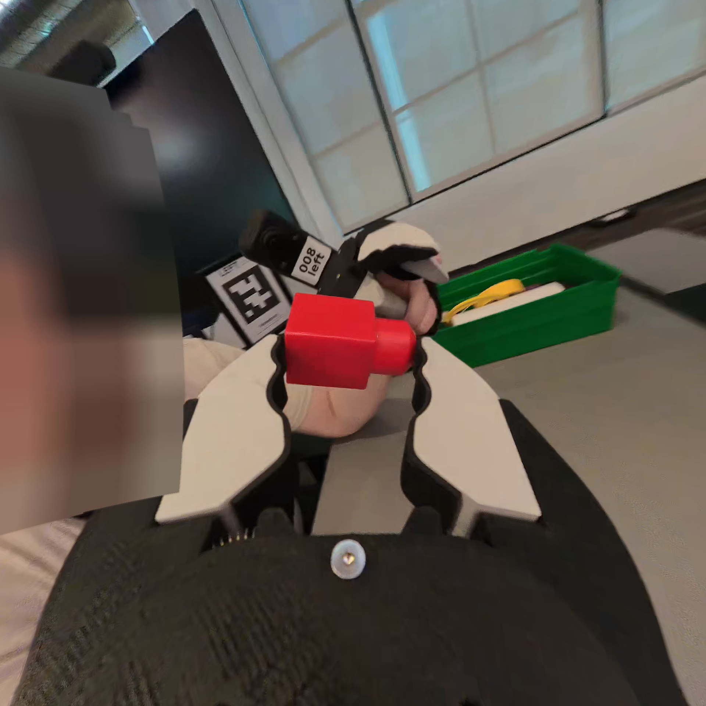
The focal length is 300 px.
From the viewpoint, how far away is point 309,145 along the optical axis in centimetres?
258.3

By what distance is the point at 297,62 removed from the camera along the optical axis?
2.315 metres

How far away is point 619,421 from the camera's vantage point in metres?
0.355

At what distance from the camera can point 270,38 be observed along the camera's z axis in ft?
7.413

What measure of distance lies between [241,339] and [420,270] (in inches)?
35.27

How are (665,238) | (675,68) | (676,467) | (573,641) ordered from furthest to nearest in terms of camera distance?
(675,68), (665,238), (676,467), (573,641)

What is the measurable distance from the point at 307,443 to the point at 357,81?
2.860 m

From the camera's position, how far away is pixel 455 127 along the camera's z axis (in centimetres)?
241.7

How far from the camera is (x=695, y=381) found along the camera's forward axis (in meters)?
0.357

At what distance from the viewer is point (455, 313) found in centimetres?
58.2

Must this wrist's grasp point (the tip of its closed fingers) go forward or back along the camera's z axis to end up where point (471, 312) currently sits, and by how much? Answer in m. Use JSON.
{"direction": "forward", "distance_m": 0.416}

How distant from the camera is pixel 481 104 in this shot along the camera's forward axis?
2.326 metres

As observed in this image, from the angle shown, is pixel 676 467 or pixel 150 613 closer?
pixel 150 613

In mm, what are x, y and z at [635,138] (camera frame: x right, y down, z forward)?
(2158, -1640, 2265)

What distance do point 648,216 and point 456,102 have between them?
1.737 metres

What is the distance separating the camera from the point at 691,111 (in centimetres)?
215.5

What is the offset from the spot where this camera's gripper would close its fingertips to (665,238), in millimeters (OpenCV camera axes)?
(665, -237, 483)

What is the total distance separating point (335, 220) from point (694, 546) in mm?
3014

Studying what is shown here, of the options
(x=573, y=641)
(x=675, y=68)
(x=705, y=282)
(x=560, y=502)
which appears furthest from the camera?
(x=675, y=68)

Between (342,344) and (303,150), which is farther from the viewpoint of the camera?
(303,150)

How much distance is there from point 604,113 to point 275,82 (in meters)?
2.569

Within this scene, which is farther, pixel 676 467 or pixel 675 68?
pixel 675 68

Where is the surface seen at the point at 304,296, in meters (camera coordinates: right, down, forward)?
(-0.023, -0.027, 0.140)

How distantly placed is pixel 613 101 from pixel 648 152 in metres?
0.477

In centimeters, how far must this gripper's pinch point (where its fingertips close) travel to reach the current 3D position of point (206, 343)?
36.6

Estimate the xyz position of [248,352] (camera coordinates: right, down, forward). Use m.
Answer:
(-0.040, 0.000, 0.113)

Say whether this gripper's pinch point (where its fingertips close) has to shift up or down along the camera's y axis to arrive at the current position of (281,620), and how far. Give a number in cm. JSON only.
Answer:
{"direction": "down", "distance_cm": 4.6}
